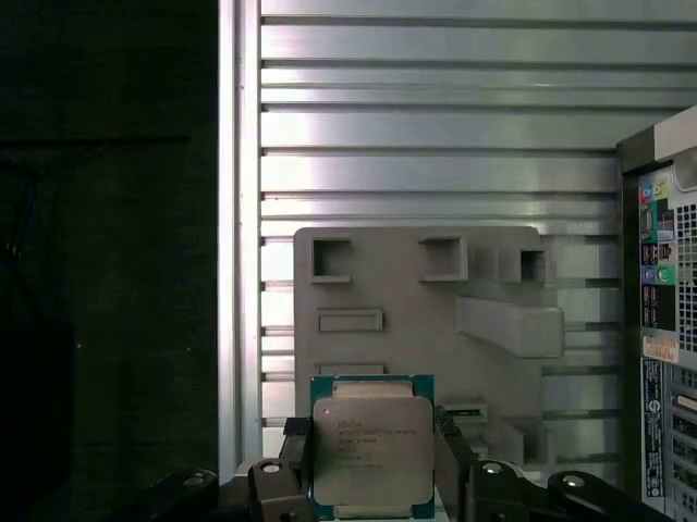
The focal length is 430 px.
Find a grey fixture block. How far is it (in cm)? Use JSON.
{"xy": [528, 331], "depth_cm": 23.9}
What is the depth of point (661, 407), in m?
0.371
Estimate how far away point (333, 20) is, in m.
0.388
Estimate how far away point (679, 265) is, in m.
0.332
